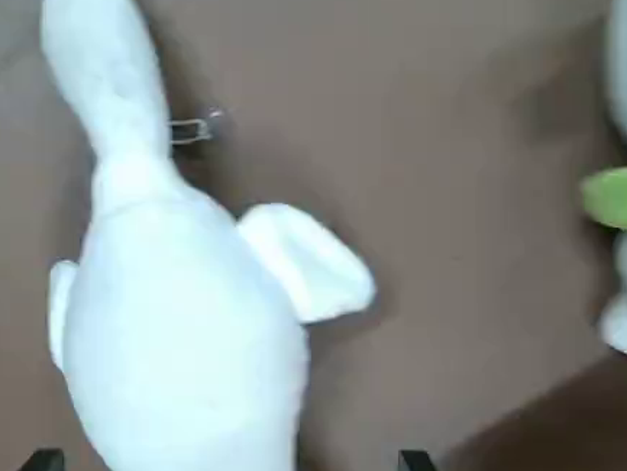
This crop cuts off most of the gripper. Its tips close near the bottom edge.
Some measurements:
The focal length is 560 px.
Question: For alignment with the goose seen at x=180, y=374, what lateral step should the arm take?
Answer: 2.5 cm to the left

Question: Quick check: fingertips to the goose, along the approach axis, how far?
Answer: Around 6.0 cm

